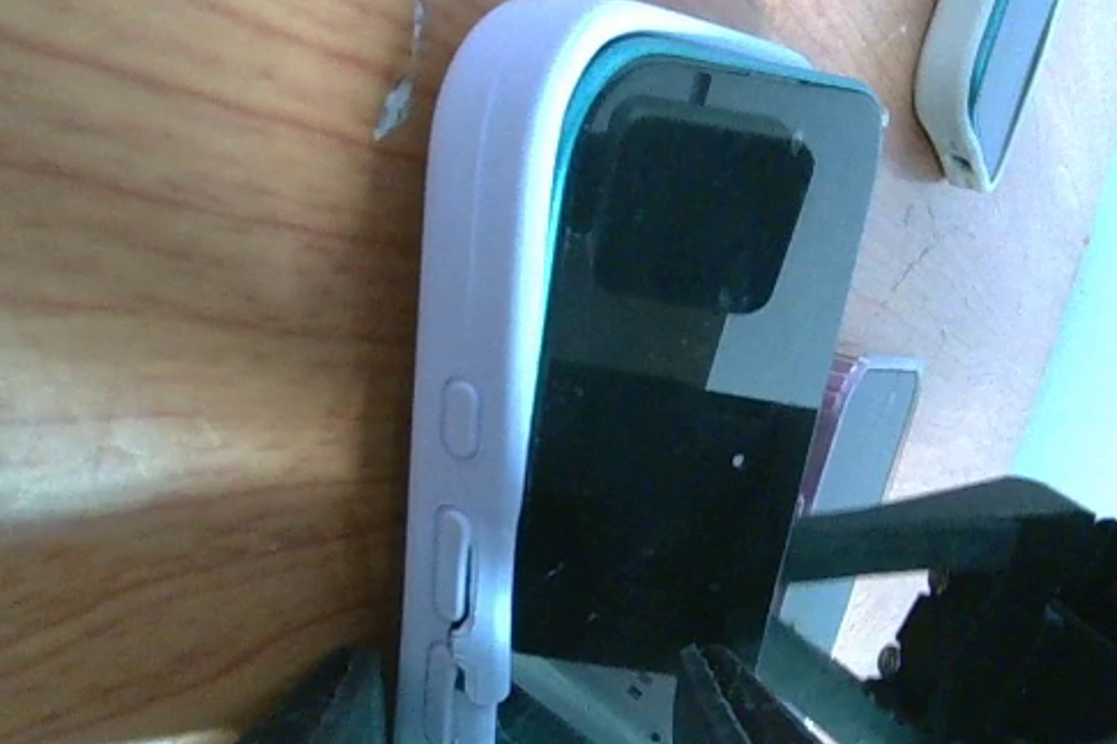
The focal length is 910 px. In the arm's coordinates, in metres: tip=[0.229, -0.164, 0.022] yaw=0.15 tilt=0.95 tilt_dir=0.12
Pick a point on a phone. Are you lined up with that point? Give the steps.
Phone: at (650, 180)
Where the gripper would land, going straight down: (530, 703)
Offset right in the picture ≈ 0.015 m
Offset up in the picture ≈ 0.053 m
Picture right, in the arm's axes = (cos(yaw), sin(yaw)) = (cos(0.15), sin(0.15)) = (0.989, 0.149)
Picture up, in the arm's axes = (-sin(yaw), cos(yaw)) = (-0.149, 0.989)
Move = offset right × picture right + offset up × picture up = 0.015 × (0.989, 0.149) + 0.053 × (-0.149, 0.989) = (0.007, 0.055) m
Target = tip + move = (0.229, -0.164) + (0.007, 0.055) = (0.236, -0.109) m
Distance to move = √(0.007² + 0.055²) = 0.055 m
Lined up (within 0.02 m)? 0.055 ≥ 0.02, so no
